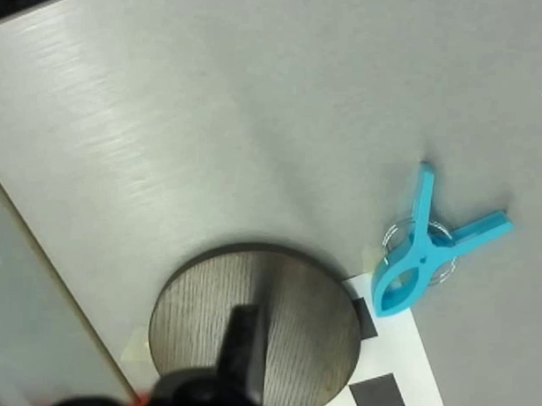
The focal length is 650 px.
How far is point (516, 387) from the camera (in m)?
0.552
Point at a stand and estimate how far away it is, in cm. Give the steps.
Location: (309, 330)
Opposite edges: (162, 289), (358, 360)
Span in the image = sqrt((358 - 162)^2 + (360 - 289)^2) = 208 px
Physical span: about 16.3 cm
Distance from the camera = focal length * physical span / span in the image = 650 * 16.3 / 208 = 50.9 cm
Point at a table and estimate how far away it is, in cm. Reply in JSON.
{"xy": [393, 75], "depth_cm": 43.0}
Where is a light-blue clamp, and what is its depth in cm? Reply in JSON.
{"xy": [421, 254], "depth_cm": 46.7}
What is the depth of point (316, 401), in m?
0.534
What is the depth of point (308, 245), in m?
0.488
